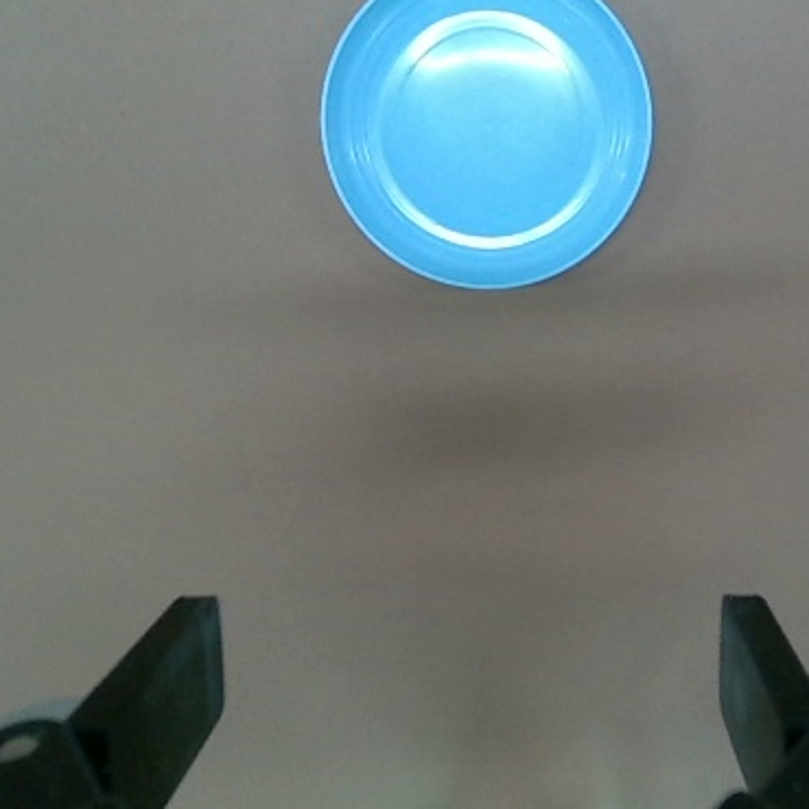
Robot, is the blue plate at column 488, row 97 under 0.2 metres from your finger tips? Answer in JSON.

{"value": false}

